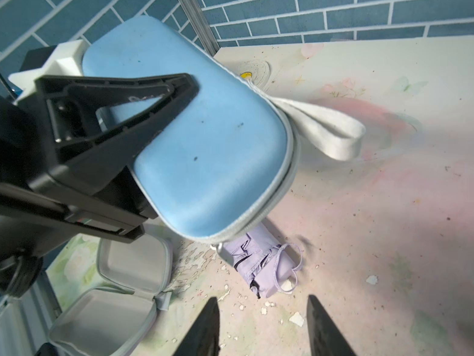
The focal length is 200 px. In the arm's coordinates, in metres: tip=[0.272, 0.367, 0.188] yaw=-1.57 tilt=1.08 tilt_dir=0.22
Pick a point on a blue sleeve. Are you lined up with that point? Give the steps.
Blue sleeve: pixel (215, 156)
Where the gripper would land if lowered straight down: (315, 319)
Error right in the image ≈ -0.010 m
Error up in the image ≈ 0.059 m
Image right, in the arm's axes = (cos(yaw), sin(yaw)) = (cos(-1.57), sin(-1.57)) = (0.001, -1.000)
Image up, in the arm's axes = (-sin(yaw), cos(yaw)) = (1.000, 0.001)
Move = error right × image right + error up × image up = -0.010 × (0.001, -1.000) + 0.059 × (1.000, 0.001) = (0.059, 0.010) m
Goal = tip + move = (0.272, 0.367) + (0.059, 0.010) = (0.331, 0.377) m
Distance to move = √(0.059² + 0.010²) = 0.060 m
Lined up (within 0.02 m)? 0.060 ≥ 0.02, so no
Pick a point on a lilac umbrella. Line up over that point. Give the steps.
Lilac umbrella: pixel (262, 262)
Where the gripper would land if lowered straight down: (315, 319)
Error right in the image ≈ -0.052 m
Error up in the image ≈ 0.055 m
Image right, in the arm's axes = (cos(yaw), sin(yaw)) = (cos(-1.57), sin(-1.57)) = (0.001, -1.000)
Image up, in the arm's axes = (-sin(yaw), cos(yaw)) = (1.000, 0.001)
Move = error right × image right + error up × image up = -0.052 × (0.001, -1.000) + 0.055 × (1.000, 0.001) = (0.055, 0.052) m
Goal = tip + move = (0.272, 0.367) + (0.055, 0.052) = (0.327, 0.419) m
Distance to move = √(0.055² + 0.052²) = 0.076 m
Lined up to begin with (within 0.02 m)? 0.076 ≥ 0.02, so no
